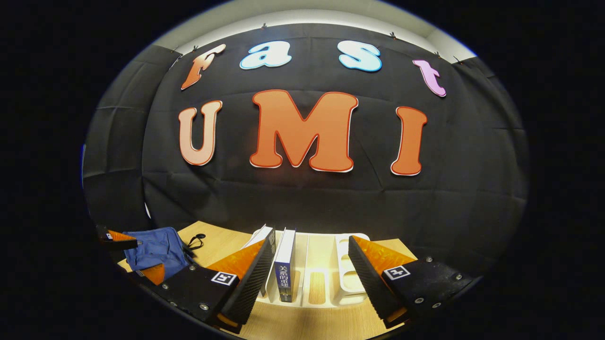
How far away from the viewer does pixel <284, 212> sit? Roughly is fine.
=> 59 cm
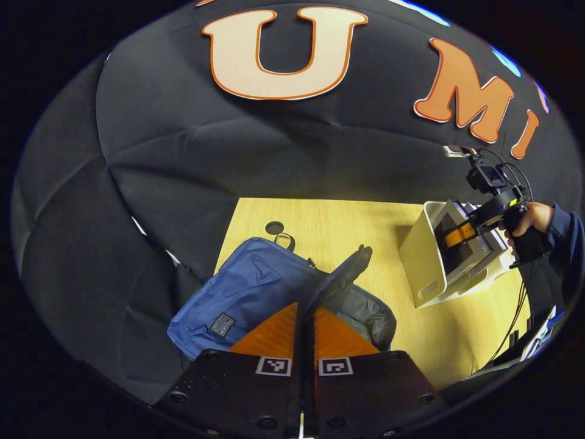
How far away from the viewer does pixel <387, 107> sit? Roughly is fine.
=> 34 cm
